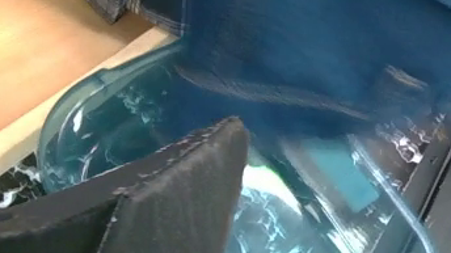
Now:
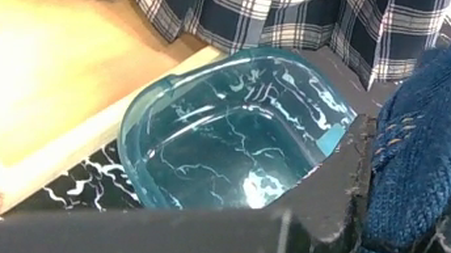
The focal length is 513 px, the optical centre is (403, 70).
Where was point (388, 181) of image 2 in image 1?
moved
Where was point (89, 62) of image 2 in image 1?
[16, 51]
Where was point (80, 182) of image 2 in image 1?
[8, 194]
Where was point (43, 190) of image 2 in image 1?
out of view
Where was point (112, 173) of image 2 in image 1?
[47, 179]
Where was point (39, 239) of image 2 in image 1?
on the gripper
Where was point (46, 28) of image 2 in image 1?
out of view
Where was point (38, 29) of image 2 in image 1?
out of view
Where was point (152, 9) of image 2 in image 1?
out of view
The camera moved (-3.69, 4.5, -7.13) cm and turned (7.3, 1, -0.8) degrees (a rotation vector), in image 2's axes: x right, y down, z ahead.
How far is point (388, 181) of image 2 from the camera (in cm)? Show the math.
In image 1: it moved, so can't triangulate
Depth ≈ 10.2 cm
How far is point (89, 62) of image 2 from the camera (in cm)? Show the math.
In image 1: (16, 51)
Lens distortion: too large to triangulate
Depth ≈ 52.8 cm
